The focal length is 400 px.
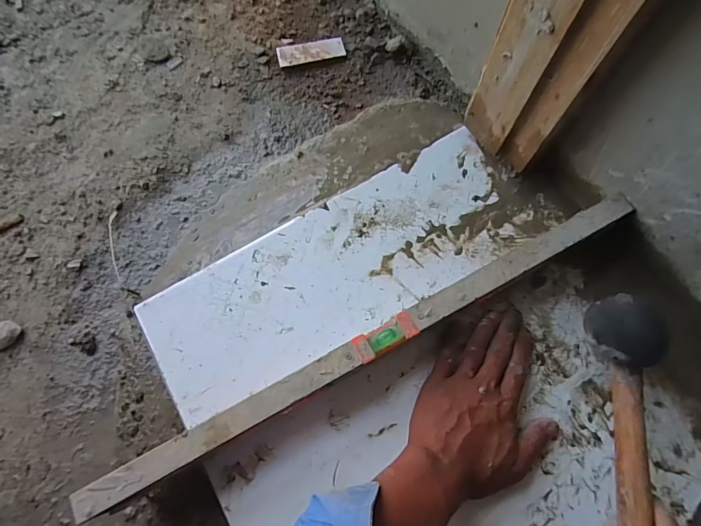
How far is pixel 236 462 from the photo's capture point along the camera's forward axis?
383 mm

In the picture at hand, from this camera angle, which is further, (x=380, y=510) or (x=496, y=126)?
(x=496, y=126)

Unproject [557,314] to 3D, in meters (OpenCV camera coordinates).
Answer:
(0.226, 0.056, 0.433)

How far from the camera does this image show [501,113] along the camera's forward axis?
43.6 cm

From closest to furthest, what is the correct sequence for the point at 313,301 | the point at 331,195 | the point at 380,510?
1. the point at 380,510
2. the point at 313,301
3. the point at 331,195

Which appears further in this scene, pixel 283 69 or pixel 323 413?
pixel 283 69

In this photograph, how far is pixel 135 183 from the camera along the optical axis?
0.531 m

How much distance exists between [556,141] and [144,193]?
1.684 feet

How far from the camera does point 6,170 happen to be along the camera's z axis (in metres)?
0.539

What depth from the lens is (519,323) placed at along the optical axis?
419 mm

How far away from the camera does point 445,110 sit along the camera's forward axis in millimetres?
554

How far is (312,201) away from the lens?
483 mm

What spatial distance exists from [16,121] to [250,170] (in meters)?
0.355

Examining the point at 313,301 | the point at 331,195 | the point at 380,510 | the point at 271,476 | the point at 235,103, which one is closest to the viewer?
the point at 380,510

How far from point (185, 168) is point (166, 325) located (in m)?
0.228

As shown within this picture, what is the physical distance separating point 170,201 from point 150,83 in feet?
0.674

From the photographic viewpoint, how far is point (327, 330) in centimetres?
42.8

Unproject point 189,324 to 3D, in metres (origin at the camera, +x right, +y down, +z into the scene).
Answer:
(-0.175, 0.066, 0.431)

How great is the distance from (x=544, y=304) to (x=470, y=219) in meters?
0.125

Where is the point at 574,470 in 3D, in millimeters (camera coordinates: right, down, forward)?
(216, 200, 383)

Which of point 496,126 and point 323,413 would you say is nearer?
point 323,413

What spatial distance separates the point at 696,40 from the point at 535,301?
257 millimetres

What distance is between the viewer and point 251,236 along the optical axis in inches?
18.44
